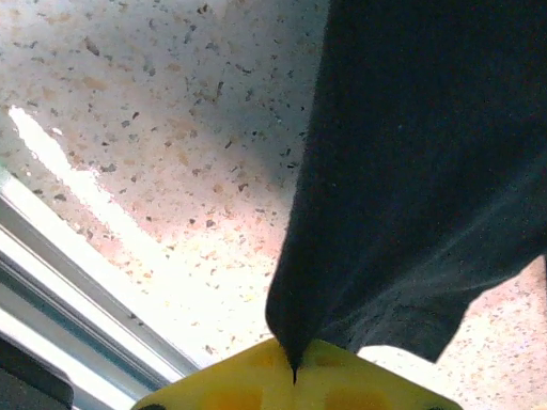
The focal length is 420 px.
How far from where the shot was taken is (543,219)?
0.197 meters

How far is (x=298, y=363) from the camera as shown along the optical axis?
0.250 ft

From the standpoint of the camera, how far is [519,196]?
0.596 feet

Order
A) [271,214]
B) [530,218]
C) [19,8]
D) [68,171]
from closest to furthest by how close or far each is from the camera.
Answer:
[19,8]
[68,171]
[271,214]
[530,218]

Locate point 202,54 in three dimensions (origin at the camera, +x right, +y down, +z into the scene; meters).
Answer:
(-0.020, -0.043, 0.121)

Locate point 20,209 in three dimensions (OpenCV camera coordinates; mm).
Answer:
(-76, 1, 127)

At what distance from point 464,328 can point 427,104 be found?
146mm

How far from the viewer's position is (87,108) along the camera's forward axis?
119mm

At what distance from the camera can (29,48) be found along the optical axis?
0.356ft

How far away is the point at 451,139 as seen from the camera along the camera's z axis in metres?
0.152

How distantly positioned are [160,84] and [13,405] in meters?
0.128

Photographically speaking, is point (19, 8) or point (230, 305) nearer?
point (19, 8)

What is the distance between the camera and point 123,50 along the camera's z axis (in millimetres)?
115

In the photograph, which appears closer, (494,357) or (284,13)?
(284,13)

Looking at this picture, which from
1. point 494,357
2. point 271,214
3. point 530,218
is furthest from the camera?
point 494,357

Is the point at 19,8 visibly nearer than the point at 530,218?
Yes

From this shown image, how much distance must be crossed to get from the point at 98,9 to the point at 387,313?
173 mm

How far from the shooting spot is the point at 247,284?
166 millimetres

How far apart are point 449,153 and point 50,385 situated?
17.4 cm

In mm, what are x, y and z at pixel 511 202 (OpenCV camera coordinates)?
(106, -1, 180)

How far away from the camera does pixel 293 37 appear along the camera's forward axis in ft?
0.414

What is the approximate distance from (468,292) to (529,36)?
0.126 meters

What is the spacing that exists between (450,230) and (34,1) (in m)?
0.155
